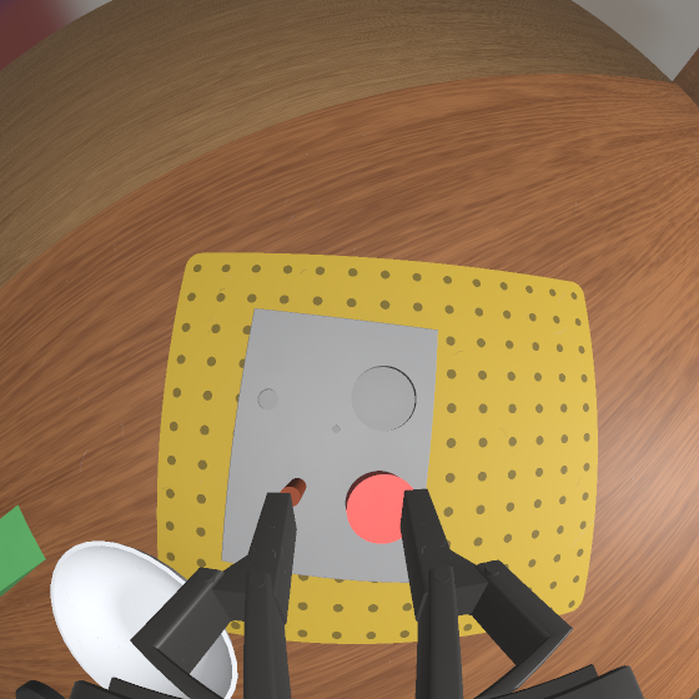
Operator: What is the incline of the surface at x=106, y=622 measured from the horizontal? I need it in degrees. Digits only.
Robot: 33
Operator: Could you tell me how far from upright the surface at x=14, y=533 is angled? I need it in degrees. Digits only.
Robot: 77
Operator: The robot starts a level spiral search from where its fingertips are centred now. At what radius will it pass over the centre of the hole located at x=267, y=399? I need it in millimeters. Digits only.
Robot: 64
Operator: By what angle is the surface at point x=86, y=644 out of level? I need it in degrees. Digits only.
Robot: 57
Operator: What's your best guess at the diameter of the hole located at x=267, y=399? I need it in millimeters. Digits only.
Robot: 12
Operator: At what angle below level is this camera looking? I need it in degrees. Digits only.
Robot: 76
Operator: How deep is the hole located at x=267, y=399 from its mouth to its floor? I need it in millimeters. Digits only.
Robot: 4
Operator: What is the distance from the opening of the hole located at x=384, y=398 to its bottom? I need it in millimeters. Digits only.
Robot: 4
